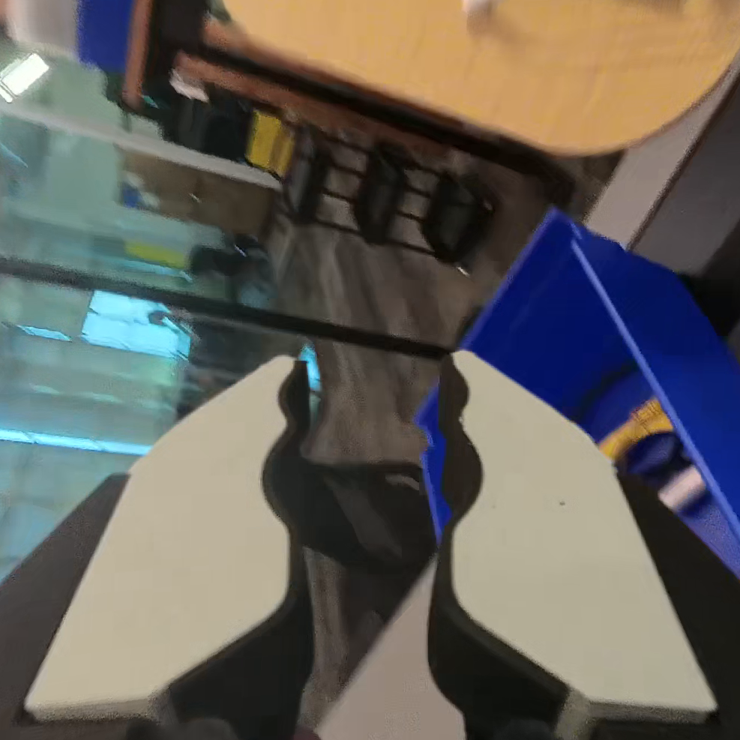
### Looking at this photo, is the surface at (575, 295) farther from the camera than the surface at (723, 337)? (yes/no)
Yes

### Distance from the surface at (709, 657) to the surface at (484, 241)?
Approx. 2268 mm

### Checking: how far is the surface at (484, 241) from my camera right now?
Approx. 2244 mm

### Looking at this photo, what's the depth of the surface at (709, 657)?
Approx. 64 mm

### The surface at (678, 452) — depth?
Approx. 372 mm

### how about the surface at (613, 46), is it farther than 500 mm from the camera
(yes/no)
No

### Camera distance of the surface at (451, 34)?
Approx. 244 mm

